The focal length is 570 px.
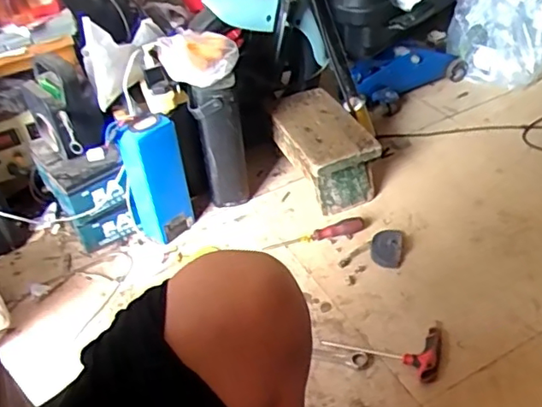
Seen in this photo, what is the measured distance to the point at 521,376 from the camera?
3.092 ft

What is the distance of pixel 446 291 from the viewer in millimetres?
1082

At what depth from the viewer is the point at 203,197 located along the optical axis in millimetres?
1338

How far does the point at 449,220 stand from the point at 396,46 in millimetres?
593

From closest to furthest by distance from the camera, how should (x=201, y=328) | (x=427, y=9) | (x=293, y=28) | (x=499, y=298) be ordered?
(x=201, y=328)
(x=499, y=298)
(x=293, y=28)
(x=427, y=9)

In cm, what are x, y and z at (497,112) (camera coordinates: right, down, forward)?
(62.2, -24.9, 157.0)

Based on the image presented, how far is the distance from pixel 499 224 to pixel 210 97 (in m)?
0.66

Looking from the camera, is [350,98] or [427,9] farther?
[427,9]

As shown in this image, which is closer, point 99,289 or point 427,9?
point 99,289

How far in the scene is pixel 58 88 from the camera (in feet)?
3.49

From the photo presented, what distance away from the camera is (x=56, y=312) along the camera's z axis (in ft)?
3.74

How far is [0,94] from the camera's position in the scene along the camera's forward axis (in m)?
1.18

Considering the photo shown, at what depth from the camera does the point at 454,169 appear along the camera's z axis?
1.37m

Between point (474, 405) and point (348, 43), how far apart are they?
953 millimetres

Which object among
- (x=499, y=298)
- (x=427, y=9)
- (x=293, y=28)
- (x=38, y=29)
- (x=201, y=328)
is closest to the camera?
(x=201, y=328)

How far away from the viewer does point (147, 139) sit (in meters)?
1.10

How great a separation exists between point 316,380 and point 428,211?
0.48 meters

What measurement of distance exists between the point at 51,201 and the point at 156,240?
11.01 inches

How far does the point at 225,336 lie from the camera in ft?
1.42

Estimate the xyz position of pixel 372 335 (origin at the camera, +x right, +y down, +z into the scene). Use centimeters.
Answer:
(17.9, 23.3, 101.2)

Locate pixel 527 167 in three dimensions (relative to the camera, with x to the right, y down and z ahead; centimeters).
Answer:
(59.8, -8.5, 134.0)

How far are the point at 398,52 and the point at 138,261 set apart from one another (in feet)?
2.98

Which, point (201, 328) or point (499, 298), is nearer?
point (201, 328)
